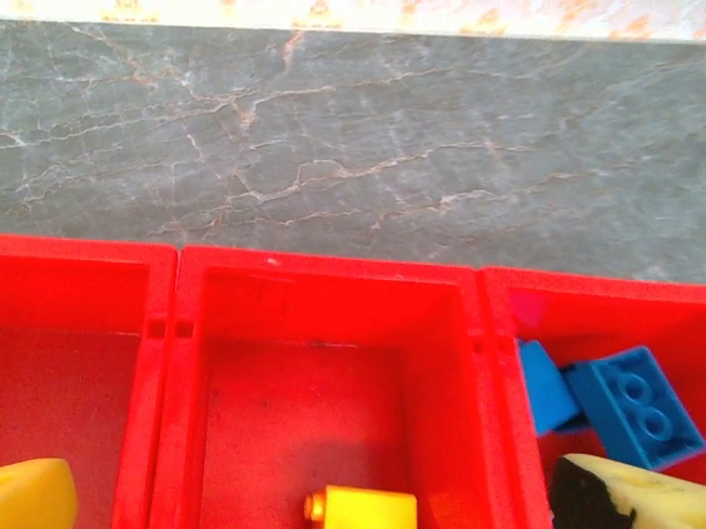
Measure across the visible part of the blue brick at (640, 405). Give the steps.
True span ≈ 3.7 cm
Edges: (596, 431), (672, 388)
Span in the image = √((672 - 596)² + (431 - 388)²) = 87 px
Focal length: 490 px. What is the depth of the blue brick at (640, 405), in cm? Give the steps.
Distance from the camera = focal length × true span / span in the image = 490 × 3.7 / 87 = 20.8 cm
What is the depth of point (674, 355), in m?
0.229
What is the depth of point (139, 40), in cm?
33.3
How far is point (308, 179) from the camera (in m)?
0.305
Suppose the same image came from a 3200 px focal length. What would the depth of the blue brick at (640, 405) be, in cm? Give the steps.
Distance from the camera = focal length × true span / span in the image = 3200 × 3.7 / 87 = 136.1 cm
